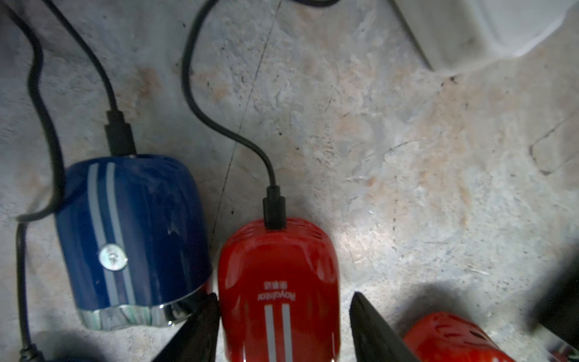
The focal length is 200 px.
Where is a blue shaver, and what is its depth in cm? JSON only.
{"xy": [125, 238], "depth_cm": 7.6}
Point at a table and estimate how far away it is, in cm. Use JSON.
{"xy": [407, 157], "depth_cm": 10.1}
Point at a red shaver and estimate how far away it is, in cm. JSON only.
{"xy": [277, 282], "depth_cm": 7.8}
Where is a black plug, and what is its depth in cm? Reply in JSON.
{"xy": [274, 207], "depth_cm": 8.8}
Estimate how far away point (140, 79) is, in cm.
9.4
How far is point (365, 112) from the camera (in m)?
0.10
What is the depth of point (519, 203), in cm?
10.6
